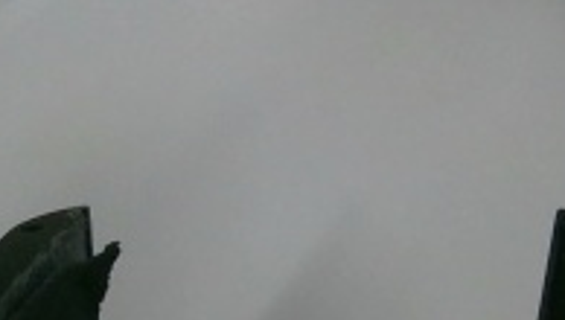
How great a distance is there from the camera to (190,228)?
0.195 meters

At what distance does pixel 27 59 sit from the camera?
224mm

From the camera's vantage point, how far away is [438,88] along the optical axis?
249mm

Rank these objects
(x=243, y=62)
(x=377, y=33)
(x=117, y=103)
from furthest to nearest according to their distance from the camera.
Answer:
(x=377, y=33)
(x=243, y=62)
(x=117, y=103)

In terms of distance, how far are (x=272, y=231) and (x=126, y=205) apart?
0.046m

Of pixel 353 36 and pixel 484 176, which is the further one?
pixel 353 36

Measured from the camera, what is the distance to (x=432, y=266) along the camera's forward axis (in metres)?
0.202

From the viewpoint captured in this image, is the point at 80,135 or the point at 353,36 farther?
the point at 353,36

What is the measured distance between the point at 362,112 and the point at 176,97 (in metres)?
0.068

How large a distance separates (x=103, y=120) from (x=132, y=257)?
5.3 cm

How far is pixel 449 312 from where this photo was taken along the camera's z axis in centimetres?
19.3

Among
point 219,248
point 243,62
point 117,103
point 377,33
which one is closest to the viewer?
point 219,248

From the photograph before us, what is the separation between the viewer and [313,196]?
0.688 feet

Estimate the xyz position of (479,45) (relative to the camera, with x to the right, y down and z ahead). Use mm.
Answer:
(81, -47, 268)

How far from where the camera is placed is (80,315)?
91mm

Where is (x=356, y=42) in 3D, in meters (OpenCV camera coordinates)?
(0.029, -0.047, 0.257)

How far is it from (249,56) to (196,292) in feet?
0.323

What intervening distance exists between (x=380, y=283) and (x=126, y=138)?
9.6 cm

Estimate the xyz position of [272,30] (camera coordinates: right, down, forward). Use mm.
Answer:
(-4, -50, 252)

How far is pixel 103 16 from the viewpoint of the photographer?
24.2cm

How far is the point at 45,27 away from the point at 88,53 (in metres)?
0.021

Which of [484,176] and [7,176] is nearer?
[7,176]

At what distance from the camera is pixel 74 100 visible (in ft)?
0.712
